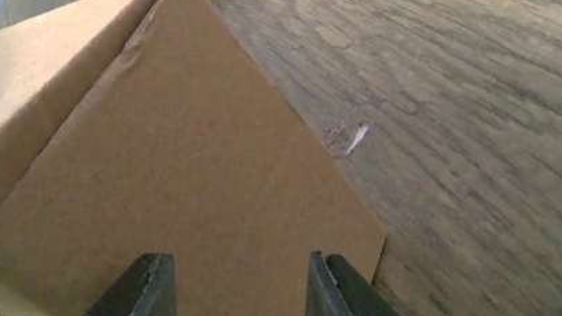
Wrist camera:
Prompt: Which way, and how far, should the hand shift sideways to be centered on the small brown cardboard box at pixel <106, 129>?
(A) left 2.3 centimetres (B) right 2.3 centimetres
Response: (A)

Prompt: In the wrist-mounted camera's frame, is an up or a down shift needed to point at the small brown cardboard box at pixel <106, 129>?
(A) down (B) up
Response: (B)

Prompt: What is the forward (approach-axis) distance from the jaw tips to the small brown cardboard box at pixel <106, 129> in cm?
Response: 1.0 centimetres.

